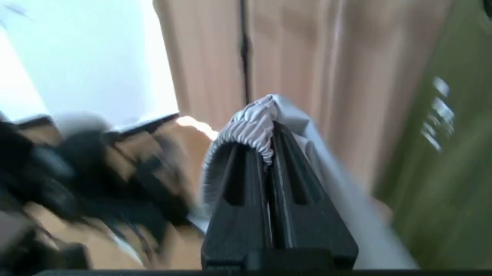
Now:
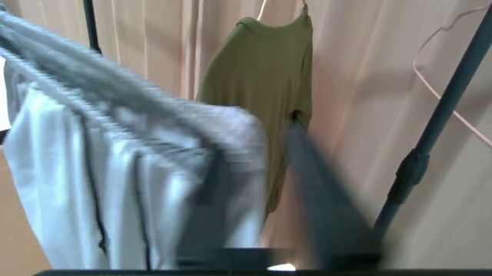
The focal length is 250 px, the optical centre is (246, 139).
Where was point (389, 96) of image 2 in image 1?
out of view
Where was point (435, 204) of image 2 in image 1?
out of view
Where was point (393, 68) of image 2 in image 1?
out of view
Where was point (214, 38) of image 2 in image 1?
[361, 10]
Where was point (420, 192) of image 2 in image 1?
out of view
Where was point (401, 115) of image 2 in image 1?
out of view
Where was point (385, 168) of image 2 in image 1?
out of view
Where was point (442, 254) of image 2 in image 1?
out of view
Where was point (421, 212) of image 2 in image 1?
out of view
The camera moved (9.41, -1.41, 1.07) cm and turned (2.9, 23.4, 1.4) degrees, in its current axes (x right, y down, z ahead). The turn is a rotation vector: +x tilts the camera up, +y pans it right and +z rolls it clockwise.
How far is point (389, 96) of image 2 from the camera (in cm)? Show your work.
Same point in image 1: out of view, so can't triangulate
Estimated depth ≈ 56.6 cm
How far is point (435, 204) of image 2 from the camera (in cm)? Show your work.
Same point in image 1: out of view, so can't triangulate
Estimated depth ≈ 63.7 cm
